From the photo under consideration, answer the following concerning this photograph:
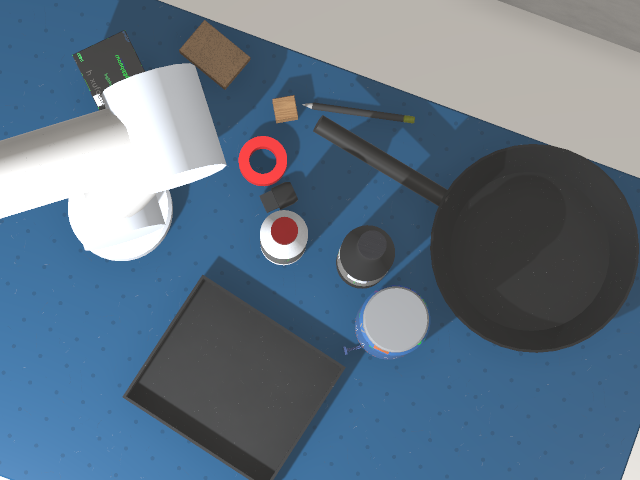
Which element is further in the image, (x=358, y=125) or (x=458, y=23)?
(x=458, y=23)

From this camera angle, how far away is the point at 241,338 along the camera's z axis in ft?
7.728

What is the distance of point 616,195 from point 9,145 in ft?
2.562

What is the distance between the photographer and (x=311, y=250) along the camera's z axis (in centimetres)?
237.0

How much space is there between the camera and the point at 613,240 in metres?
2.370

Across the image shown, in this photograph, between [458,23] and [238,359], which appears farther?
[458,23]

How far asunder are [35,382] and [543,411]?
587 millimetres

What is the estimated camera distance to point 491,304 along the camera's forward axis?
2.366 m

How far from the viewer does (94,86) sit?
2.201 m

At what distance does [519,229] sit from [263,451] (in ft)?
1.290

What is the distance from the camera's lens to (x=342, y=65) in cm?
323.0

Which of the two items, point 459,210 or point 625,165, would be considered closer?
point 459,210

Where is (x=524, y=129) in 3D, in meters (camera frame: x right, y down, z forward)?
(0.324, -0.175, 3.228)

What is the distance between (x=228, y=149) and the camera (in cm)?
237.9

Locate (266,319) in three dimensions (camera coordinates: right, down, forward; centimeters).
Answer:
(-6.1, 9.1, 234.1)

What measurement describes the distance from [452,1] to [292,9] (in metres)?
0.255

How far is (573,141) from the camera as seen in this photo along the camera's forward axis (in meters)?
3.229
